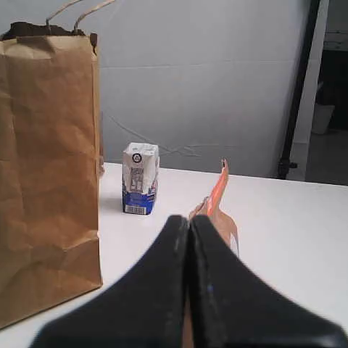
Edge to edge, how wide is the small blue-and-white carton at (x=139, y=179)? About 0.051m.
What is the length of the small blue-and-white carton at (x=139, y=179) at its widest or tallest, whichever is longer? My estimate is 0.108m.
